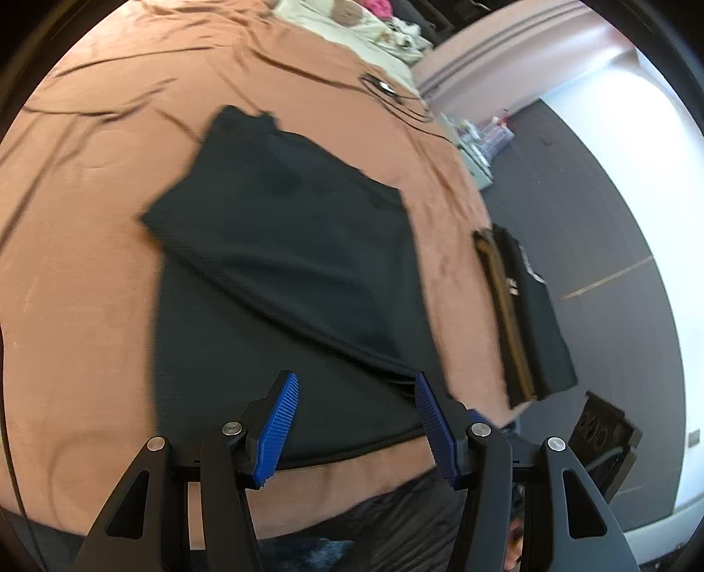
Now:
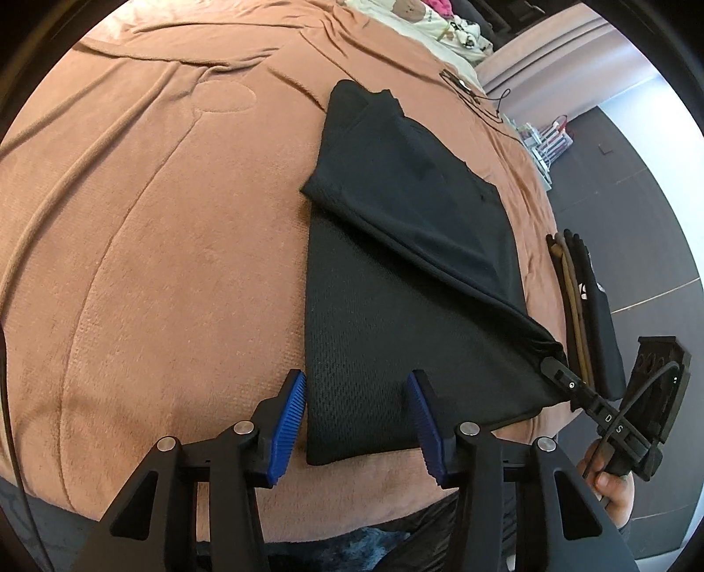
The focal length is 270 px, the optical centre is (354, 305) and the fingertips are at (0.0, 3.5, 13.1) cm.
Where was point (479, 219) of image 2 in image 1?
[366, 229]
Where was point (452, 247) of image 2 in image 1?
[299, 268]
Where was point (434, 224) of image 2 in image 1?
[288, 247]
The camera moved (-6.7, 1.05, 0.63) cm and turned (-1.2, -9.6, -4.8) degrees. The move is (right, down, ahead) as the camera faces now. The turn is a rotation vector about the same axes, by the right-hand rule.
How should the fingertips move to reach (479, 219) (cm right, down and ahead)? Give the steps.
In image 1: (366, 229)
Lens distortion: too large to triangulate
Estimated depth ≈ 24.4 cm
Right of the camera ≈ 12.8 cm
Down from the camera ≈ -8.7 cm
From the fingertips = (right, down, depth) − fingertips = (12.8, -8.7, 24.4) − (0.0, 3.5, 13.1) = (12.8, -12.2, 11.3) cm
Between the fingers? no
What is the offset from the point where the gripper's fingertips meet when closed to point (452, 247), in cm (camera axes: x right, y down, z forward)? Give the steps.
In image 1: (299, 268)
Lens distortion: small
Corrected for the turn = (299, 268) rotated by (1.2, 9.6, 4.8) degrees = (348, 260)
Disparity in x = 348 − 452 = -104 px
Pixels from centre = 348 − 354 = -6 px
Depth = (focal length × move right − pixels from centre × move ahead) ÷ disparity = (270 × (-6.7) − (-6) × 0.63) ÷ (-104) = (-1809 − (-3.78)) ÷ (-104) = -1805.22 ÷ (-104) = 17.4 cm
Right of the camera ≈ 6.7 cm
Down from the camera ≈ -4.0 cm
From the fingertips = (right, down, depth) − fingertips = (6.7, -4.0, 17.4) − (0.0, 3.5, 13.1) = (6.7, -7.5, 4.3) cm
Between the fingers? no
